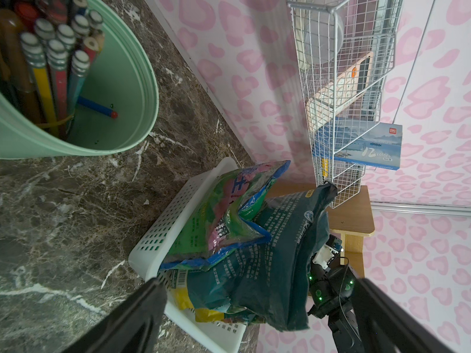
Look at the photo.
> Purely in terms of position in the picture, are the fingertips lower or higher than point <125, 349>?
higher
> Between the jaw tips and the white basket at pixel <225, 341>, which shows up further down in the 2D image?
the white basket at pixel <225, 341>
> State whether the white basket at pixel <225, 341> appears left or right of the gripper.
left
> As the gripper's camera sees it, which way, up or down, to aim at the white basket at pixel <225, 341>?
down
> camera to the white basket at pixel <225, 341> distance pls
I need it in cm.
41.3 centimeters
